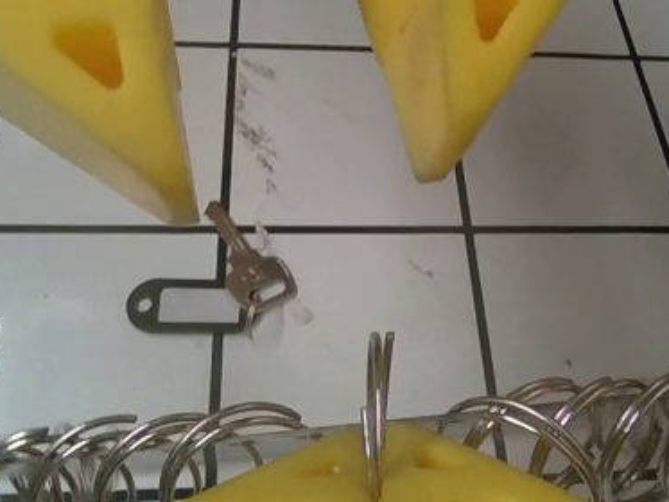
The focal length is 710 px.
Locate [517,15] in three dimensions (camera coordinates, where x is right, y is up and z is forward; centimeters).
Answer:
(1.7, 2.2, 6.5)

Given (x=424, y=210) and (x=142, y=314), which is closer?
(x=142, y=314)

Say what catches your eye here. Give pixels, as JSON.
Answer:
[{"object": "keyring", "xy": [632, 425]}]

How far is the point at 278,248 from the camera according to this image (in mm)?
284

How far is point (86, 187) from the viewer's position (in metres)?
0.291

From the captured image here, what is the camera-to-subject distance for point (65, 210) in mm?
285

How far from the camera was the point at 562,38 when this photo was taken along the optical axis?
35.0 cm

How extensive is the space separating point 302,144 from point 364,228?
0.160 ft

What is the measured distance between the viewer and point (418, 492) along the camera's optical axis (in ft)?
0.242

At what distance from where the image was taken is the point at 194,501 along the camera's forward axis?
74 millimetres

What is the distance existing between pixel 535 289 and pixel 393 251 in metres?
0.059

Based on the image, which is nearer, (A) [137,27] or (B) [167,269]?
(A) [137,27]

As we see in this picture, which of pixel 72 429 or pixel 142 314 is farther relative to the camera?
pixel 142 314

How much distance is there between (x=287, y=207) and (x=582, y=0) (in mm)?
203

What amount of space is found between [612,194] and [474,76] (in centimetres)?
26.6

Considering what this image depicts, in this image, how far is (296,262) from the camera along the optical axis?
0.923ft

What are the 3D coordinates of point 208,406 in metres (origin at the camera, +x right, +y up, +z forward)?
(-0.044, -0.054, 0.253)

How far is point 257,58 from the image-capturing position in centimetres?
32.9
